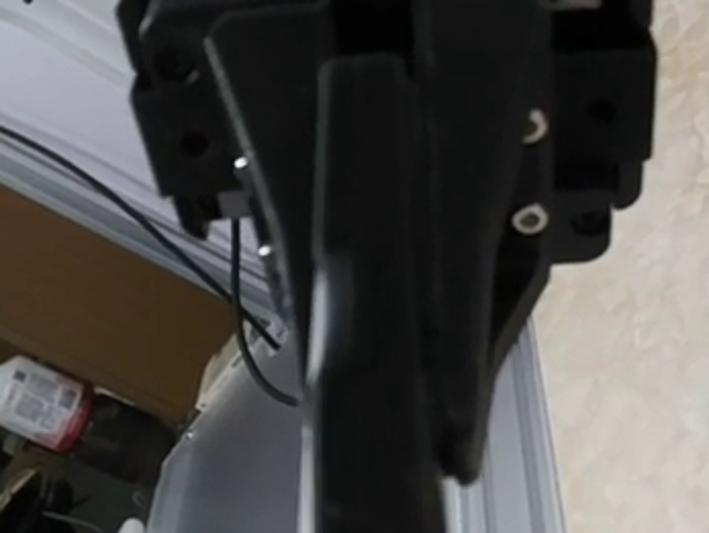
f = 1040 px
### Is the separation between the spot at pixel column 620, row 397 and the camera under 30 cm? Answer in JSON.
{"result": false}

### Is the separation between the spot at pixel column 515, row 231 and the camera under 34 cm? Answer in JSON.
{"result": true}

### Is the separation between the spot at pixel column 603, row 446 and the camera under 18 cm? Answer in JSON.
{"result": false}

